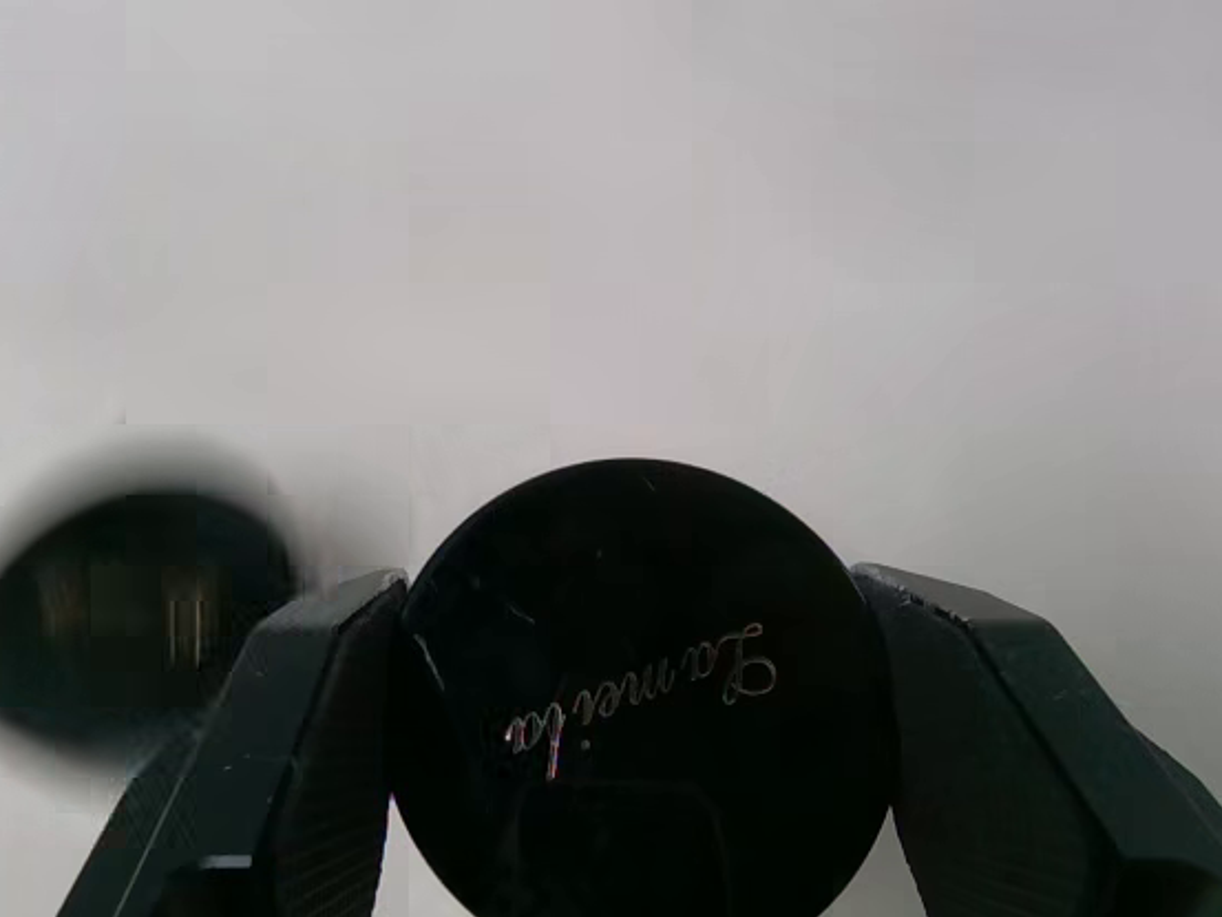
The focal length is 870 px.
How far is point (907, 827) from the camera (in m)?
0.079
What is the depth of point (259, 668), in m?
0.068
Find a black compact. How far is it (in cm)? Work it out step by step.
Location: (646, 750)
Endpoints: (390, 719), (891, 719)
Size in pixels = 891 − 390 = 501 px
Physical size ≈ 4.7 cm
Depth = focal length × physical size ÷ size in pixels = 870 × 4.7 ÷ 501 = 8.2 cm
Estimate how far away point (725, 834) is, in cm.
7.8
